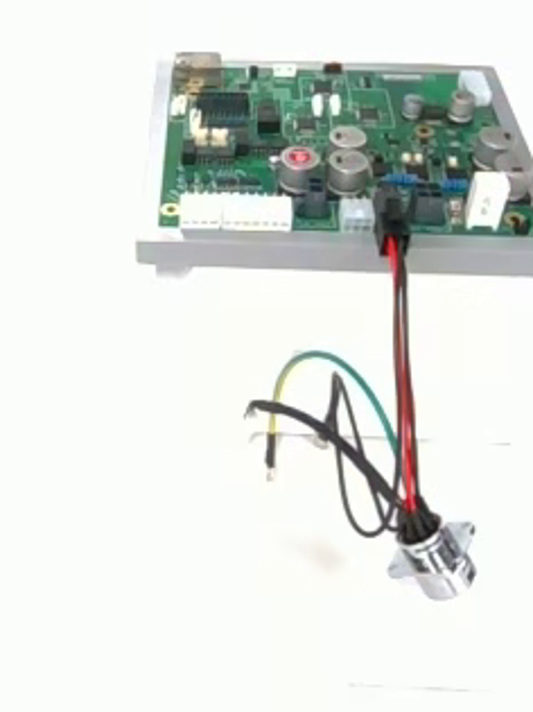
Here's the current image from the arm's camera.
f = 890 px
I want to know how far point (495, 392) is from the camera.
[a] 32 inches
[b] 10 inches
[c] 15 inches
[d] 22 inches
[d] 22 inches
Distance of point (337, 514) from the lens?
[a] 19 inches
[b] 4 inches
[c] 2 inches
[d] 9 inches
[a] 19 inches
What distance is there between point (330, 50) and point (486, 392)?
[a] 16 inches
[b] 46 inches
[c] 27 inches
[a] 16 inches
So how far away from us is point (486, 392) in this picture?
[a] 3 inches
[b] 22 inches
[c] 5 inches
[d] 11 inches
[b] 22 inches
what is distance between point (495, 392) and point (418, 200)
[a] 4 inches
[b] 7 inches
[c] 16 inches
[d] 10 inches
[b] 7 inches
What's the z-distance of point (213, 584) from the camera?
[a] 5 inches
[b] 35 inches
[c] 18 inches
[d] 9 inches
[c] 18 inches
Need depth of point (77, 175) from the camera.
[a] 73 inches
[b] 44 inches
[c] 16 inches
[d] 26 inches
[d] 26 inches
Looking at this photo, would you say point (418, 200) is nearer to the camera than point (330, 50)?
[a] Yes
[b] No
[a] Yes
